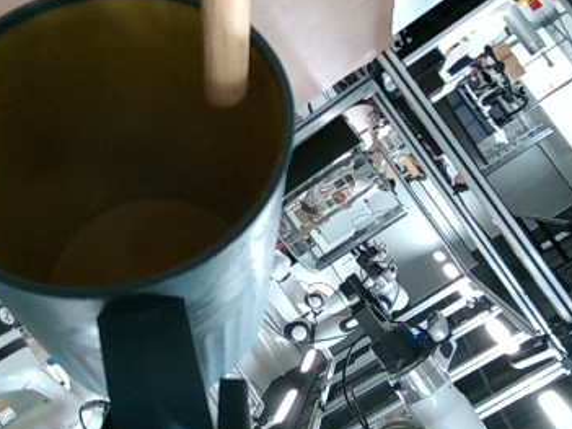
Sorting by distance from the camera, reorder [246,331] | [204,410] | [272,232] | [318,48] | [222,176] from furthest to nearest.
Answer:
[318,48] > [222,176] > [246,331] > [272,232] > [204,410]

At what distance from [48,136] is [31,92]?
17mm

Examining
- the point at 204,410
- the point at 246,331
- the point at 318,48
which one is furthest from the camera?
the point at 318,48

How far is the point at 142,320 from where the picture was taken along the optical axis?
118 millimetres

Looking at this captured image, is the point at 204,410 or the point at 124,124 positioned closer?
the point at 204,410

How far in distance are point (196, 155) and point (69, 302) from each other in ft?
0.293

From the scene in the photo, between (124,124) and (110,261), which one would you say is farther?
(110,261)

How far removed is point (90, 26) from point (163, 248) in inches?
3.25

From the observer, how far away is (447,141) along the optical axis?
5.812ft

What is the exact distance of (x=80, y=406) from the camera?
1140 mm

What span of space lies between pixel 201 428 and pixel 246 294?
0.038 m

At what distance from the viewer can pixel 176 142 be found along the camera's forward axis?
0.194 m

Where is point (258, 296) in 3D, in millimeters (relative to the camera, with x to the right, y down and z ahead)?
(-7, 20, 160)

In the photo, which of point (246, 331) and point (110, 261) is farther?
point (110, 261)

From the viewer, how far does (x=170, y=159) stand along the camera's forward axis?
201mm

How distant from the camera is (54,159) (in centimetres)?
18.2

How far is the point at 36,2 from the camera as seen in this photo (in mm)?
145

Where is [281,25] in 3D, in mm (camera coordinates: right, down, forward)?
(-9, -311, 1034)

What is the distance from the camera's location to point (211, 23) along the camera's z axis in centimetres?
12.6

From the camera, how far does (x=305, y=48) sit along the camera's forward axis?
1.249 m

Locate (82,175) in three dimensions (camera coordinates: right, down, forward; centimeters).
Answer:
(-6.5, -1.2, 19.5)

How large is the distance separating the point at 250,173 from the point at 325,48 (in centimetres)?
121.0

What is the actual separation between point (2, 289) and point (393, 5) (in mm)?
1363
